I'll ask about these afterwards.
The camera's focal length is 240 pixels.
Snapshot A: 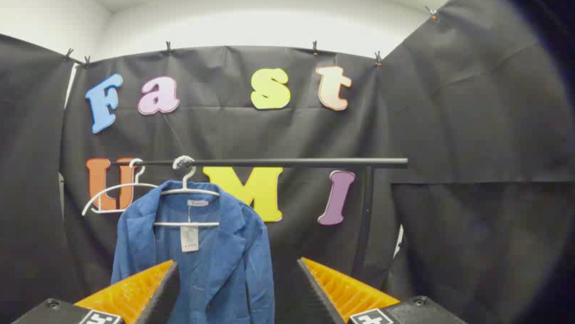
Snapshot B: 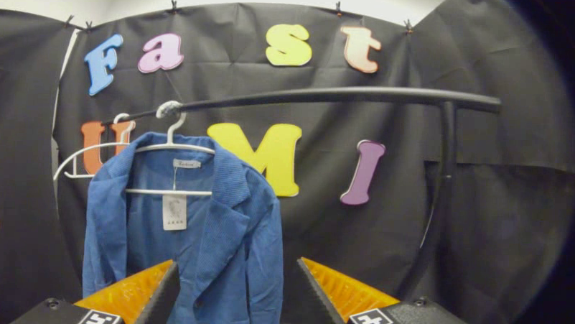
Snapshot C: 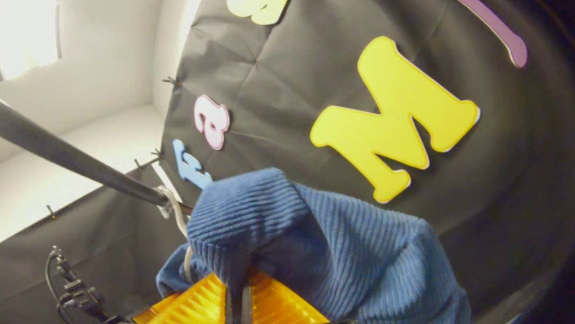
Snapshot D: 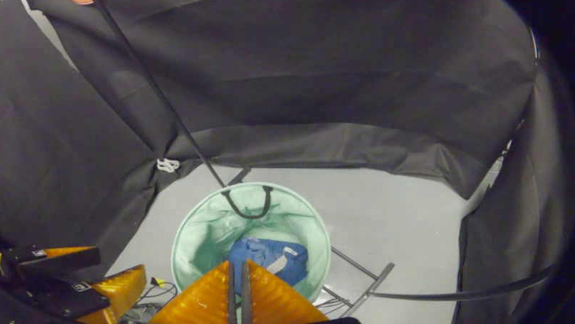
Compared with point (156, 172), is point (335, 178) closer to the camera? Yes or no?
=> yes
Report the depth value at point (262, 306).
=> 0.089 m
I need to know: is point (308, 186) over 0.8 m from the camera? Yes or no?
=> yes
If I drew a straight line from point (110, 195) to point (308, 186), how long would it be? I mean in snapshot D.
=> 1.033 m
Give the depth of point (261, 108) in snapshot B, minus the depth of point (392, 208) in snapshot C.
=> 0.342 m
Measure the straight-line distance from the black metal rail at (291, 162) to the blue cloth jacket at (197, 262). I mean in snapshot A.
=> 0.421 m
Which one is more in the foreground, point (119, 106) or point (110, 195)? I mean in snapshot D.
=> point (119, 106)
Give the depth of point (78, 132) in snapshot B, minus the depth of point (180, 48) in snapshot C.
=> -0.672 m
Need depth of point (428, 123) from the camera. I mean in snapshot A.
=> 0.931 m
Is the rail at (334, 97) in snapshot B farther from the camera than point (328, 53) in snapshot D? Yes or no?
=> no
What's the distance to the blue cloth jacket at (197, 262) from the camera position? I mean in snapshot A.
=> 0.553 m
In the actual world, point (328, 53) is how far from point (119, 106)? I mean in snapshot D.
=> 0.777 m
